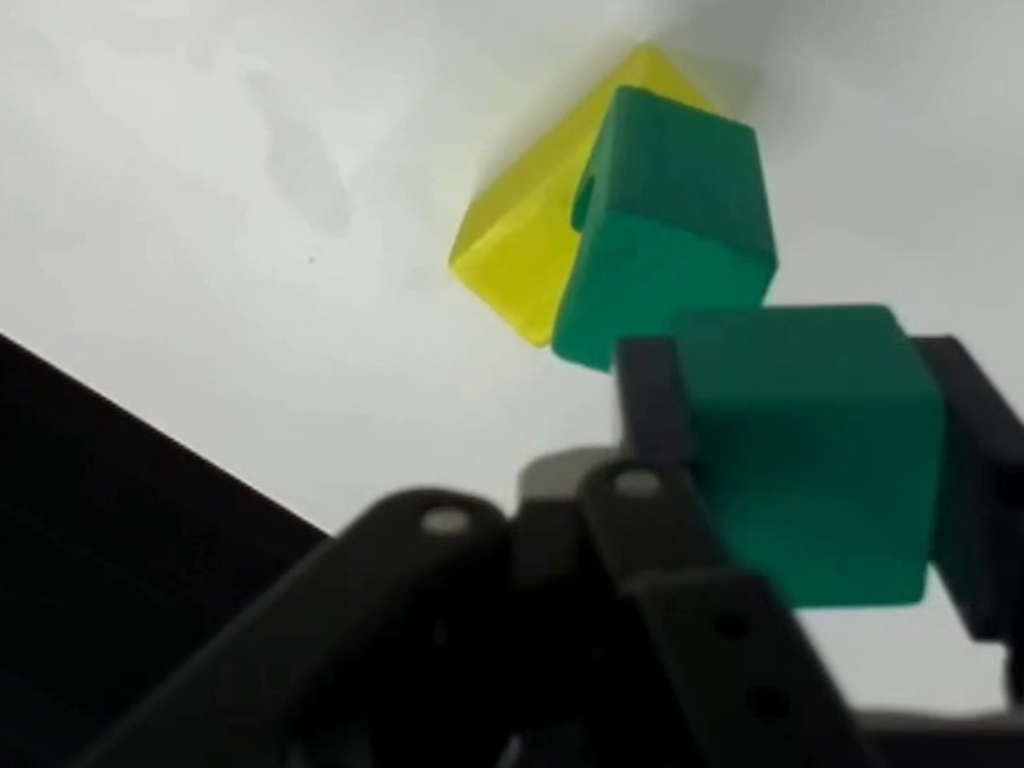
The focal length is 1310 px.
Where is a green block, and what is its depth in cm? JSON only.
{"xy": [813, 394], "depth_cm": 14.9}
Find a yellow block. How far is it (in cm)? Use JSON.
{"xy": [520, 242], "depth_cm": 27.4}
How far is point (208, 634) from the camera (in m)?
1.320
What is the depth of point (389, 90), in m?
0.294
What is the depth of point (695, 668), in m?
0.092
